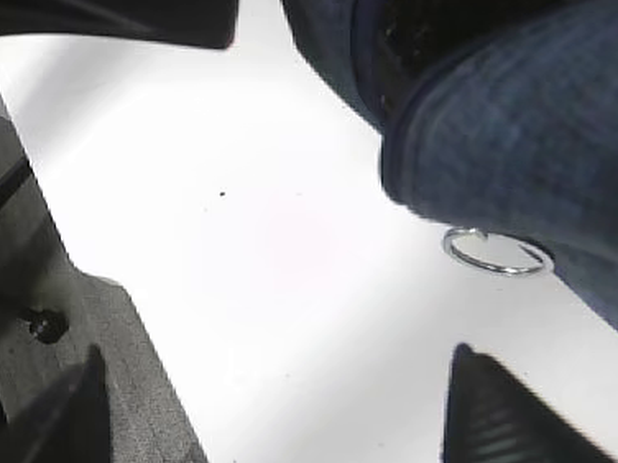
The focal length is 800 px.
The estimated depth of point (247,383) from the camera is 14in.
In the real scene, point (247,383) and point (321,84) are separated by 6in, point to point.
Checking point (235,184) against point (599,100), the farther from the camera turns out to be point (235,184).
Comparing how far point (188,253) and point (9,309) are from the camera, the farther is point (9,309).
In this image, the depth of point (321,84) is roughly 16in.
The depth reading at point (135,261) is 17in.
